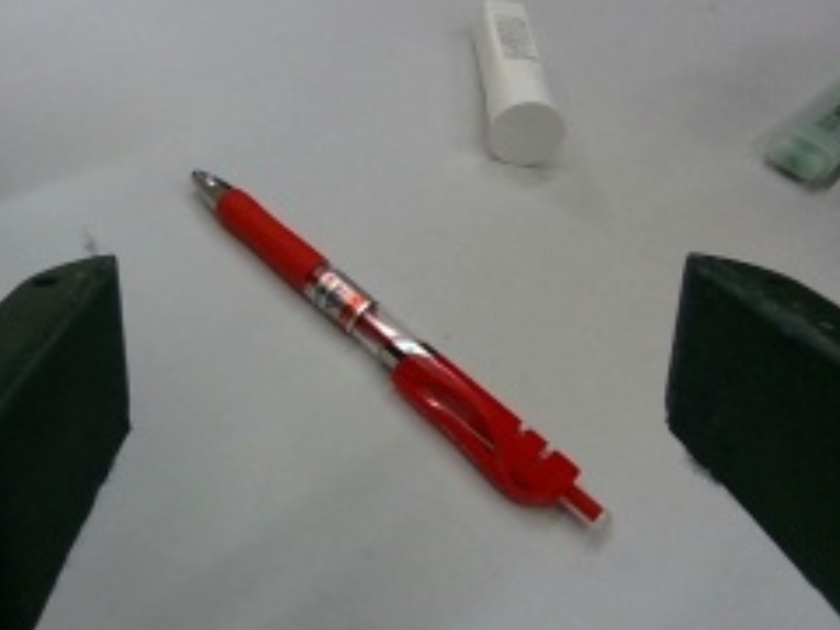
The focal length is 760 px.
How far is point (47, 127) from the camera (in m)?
0.25
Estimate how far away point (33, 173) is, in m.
0.23
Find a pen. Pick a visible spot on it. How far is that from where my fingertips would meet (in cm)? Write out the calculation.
Where the fingertips would meet: at (404, 295), depth: about 11.4 cm
Pen: at (533, 474), depth: about 17.7 cm
Ahead = object depth - fingertip depth = 17.7 - 11.4 = 6.3 cm
Right of the fingertips: about 3.6 cm
Down from the fingertips: about 4.6 cm
Straight-line distance = sqrt(ahead^2 + right^2 + down^2) = sqrt(6.3^2 + 3.6^2 + 4.6^2) = 8.6 cm
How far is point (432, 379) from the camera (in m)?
0.19
